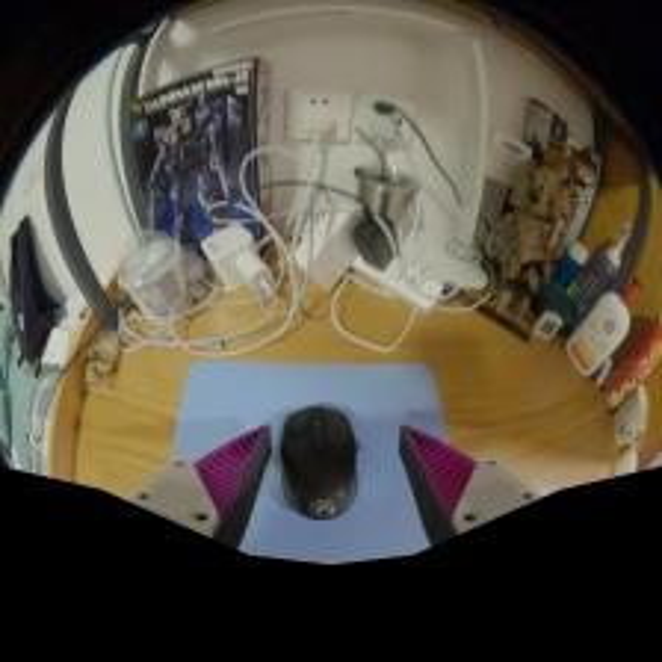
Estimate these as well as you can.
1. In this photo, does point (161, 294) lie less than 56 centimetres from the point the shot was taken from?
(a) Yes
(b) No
a
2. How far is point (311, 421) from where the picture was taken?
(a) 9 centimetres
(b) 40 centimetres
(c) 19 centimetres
c
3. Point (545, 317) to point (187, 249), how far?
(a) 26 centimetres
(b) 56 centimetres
b
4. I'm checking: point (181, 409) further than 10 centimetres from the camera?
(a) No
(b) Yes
b
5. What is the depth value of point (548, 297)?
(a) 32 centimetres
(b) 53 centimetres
a
